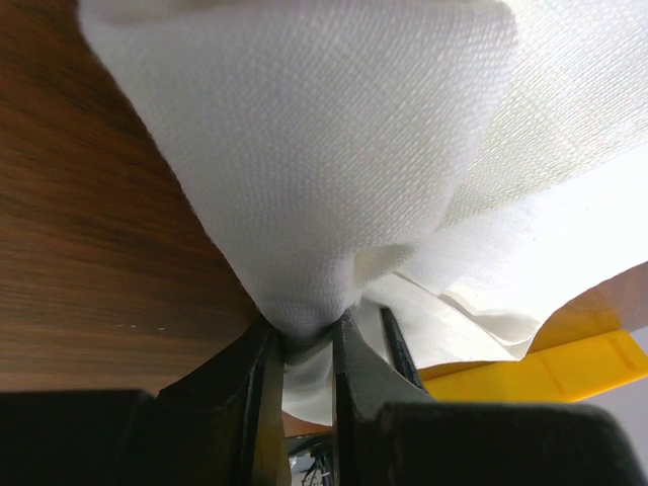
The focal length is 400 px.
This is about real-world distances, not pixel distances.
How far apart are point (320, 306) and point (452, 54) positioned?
0.070 meters

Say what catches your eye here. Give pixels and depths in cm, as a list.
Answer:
- napkin [334,152]: 7.2 cm

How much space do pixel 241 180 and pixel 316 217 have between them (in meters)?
0.017

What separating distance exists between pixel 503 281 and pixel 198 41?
0.160 metres

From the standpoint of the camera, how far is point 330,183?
0.077m

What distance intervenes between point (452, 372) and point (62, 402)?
16.31 inches

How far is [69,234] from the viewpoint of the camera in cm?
8.7

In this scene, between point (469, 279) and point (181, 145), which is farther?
point (469, 279)

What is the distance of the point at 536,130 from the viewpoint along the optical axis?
0.296 feet

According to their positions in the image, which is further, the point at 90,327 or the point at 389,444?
the point at 90,327

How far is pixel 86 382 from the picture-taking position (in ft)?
0.527

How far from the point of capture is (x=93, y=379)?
0.160 metres

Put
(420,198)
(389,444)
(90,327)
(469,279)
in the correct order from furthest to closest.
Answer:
(469,279) → (90,327) → (420,198) → (389,444)

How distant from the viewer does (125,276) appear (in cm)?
10.7

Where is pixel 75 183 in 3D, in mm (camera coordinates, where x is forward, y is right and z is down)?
(76, -50, -12)

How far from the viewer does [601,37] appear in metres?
0.075

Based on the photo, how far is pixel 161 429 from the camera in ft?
0.131

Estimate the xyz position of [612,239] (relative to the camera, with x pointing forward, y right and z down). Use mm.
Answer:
(178, 129, -3)
